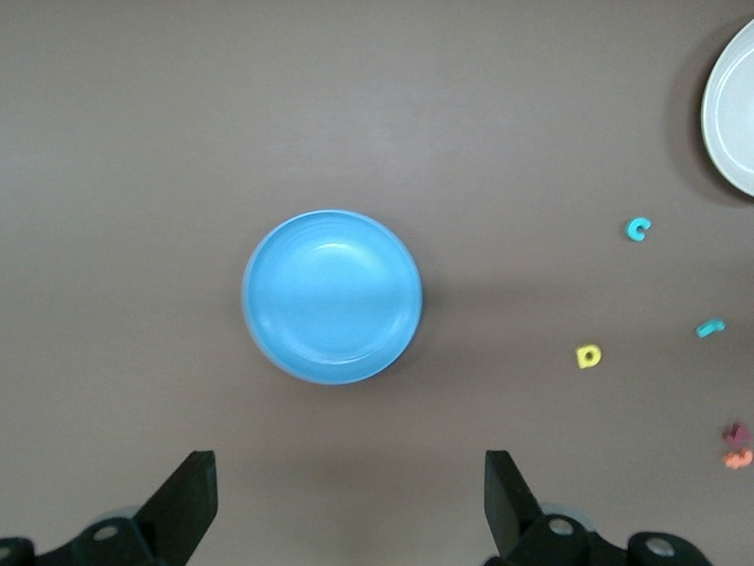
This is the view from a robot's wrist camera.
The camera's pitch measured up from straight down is 10 deg.
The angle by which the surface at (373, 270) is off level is 4 deg.
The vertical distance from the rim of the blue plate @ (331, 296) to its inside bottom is 2.0 centimeters.
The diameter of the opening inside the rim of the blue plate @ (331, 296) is 18.7 centimeters.
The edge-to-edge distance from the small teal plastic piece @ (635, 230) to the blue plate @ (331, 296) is 23.4 centimeters.
